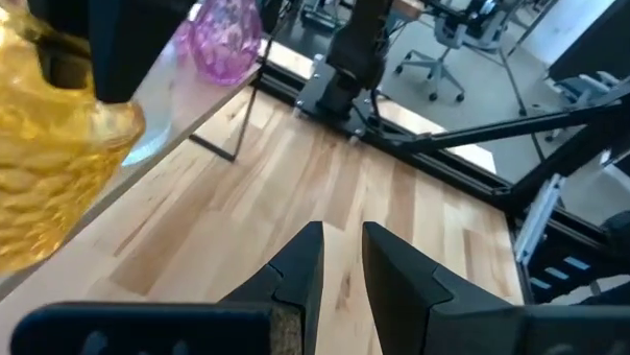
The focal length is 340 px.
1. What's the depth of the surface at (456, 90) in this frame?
319 centimeters
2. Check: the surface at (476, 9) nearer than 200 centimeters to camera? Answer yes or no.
yes
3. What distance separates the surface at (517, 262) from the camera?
53 centimeters
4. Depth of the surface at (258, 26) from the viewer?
29 centimeters
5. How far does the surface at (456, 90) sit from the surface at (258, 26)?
330 centimeters
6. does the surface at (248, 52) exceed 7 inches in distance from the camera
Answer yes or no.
yes
